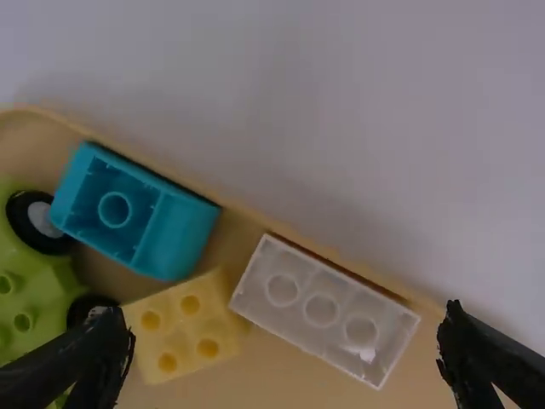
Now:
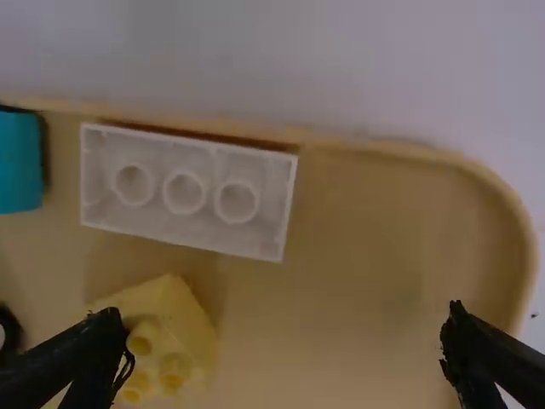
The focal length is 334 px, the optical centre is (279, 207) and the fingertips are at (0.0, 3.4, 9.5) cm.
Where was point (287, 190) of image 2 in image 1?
[405, 338]
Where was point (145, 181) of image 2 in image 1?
[292, 291]
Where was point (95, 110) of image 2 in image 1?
[269, 222]
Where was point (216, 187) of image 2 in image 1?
[347, 314]
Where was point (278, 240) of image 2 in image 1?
[385, 371]
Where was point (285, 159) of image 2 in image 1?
[404, 311]
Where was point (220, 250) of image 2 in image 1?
[335, 365]
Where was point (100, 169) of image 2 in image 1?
[260, 271]
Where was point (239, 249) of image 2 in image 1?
[350, 368]
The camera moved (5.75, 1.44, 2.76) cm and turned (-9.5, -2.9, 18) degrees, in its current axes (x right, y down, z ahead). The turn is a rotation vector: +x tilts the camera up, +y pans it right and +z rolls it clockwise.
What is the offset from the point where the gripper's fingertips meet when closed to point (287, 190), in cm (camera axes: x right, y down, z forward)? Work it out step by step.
Match in image 1: (405, 338)
Lens distortion: small
Corrected for the turn = (405, 338) rotated by (9.5, 2.9, -18) degrees = (445, 234)
Shift in x = 445 - 287 = 158 px
Pixels from centre = 445 - 279 = 166 px
Depth = (focal length * move right - pixels from centre * move ahead) / shift = (334 * 5.75 - 166 * 2.76) / 158 = (1920.5 - 458.16) / 158 = 1462.34 / 158 = 9.3 cm
Right of the camera = (x - centre x) * depth / focal length = (287 - 279) * 9.3 / 334 = 0.2 cm
Down from the camera = (y - centre y) * depth / focal length = (190 - 207) * 9.3 / 334 = -0.5 cm
Offset = (right, down, depth) - fingertips = (0.2, -0.5, 9.3) - (0.0, 3.4, 9.5) = (0.2, -3.9, -0.2) cm
Between the fingers? no
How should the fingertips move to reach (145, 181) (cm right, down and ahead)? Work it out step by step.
Match in image 1: (292, 291)
Lens distortion: small
Corrected for the turn = (292, 291) rotated by (9.5, 2.9, -18) degrees = (325, 225)
Shift in x = 325 - 145 = 180 px
Pixels from centre = 325 - 279 = 46 px
Depth = (focal length * move right - pixels from centre * move ahead) / shift = (334 * 5.75 - 46 * 2.76) / 180 = (1920.5 - 126.96) / 180 = 1793.54 / 180 = 10.0 cm
Right of the camera = (x - centre x) * depth / focal length = (145 - 279) * 10.0 / 334 = -4.0 cm
Down from the camera = (y - centre y) * depth / focal length = (181 - 207) * 10.0 / 334 = -0.8 cm
Offset = (right, down, depth) - fingertips = (-4.0, -0.8, 10.0) - (0.0, 3.4, 9.5) = (-4.0, -4.2, 0.5) cm
Between the fingers? no
